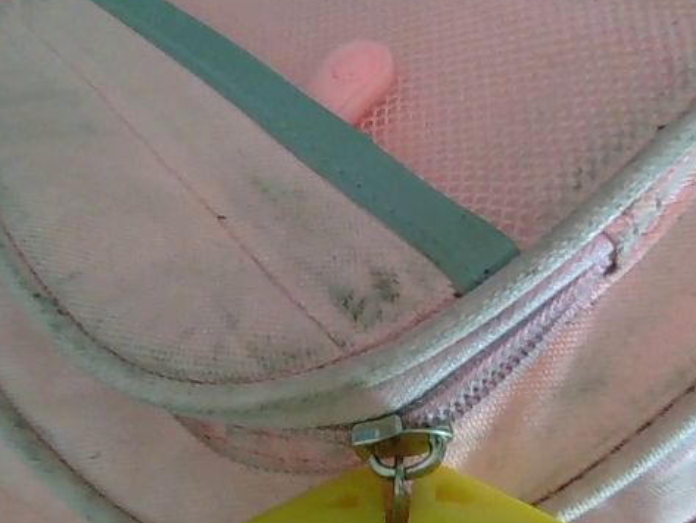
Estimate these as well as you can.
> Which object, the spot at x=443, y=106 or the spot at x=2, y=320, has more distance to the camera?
the spot at x=2, y=320
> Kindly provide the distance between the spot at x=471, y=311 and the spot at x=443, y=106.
4.0 cm
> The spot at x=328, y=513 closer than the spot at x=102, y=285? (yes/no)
yes
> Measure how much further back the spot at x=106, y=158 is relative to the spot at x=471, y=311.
3.7 cm
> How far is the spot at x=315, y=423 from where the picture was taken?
8.5 cm
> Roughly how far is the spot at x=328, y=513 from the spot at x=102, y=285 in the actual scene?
5.7 cm
